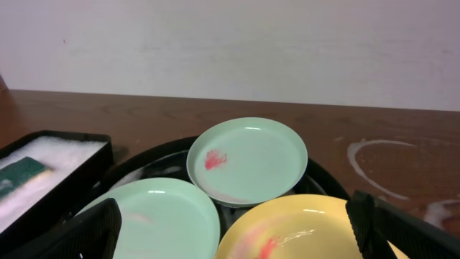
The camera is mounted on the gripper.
With depth held fixed, what translation aligns the gripper with the yellow plate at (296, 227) (metres)?
0.078 meters right / 0.143 meters down.
Q: lateral offset of the green sponge from the end effector's fingertips. Measure in metres.
0.327 meters left.
Along the gripper's pointing direction, how far is the fingertip plane from the yellow plate (metres)?
Approximately 0.124 meters.
How far must the end effector move forward until its tips are level with the green sponge (metres)?
Approximately 0.225 meters.
